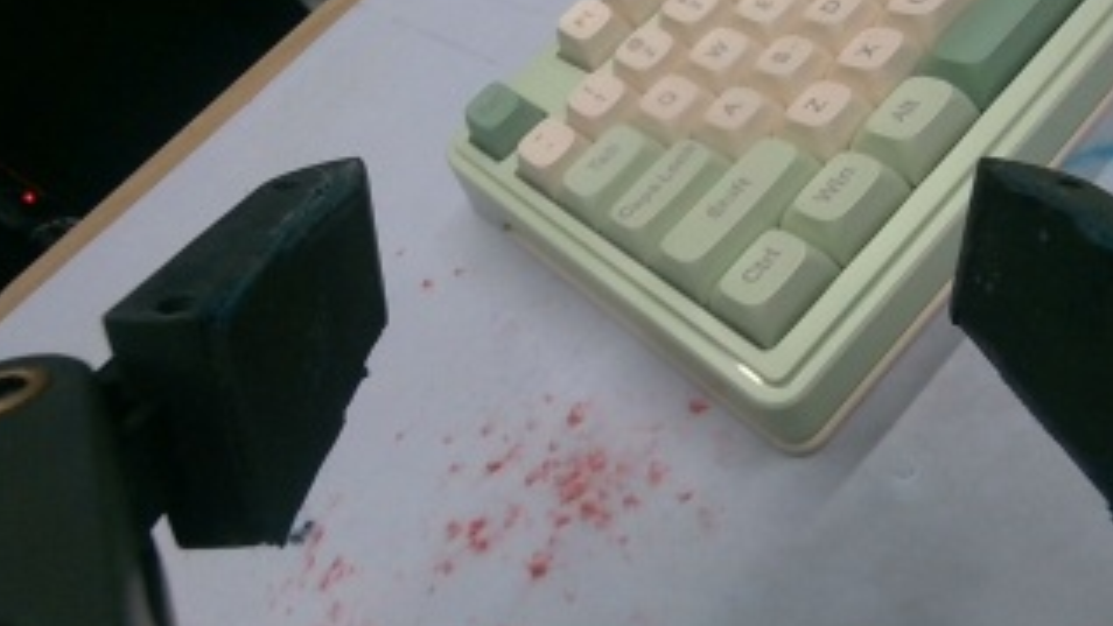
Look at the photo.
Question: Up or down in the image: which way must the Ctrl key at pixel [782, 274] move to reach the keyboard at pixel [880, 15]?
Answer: up

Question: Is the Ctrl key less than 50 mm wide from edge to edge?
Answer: Yes.

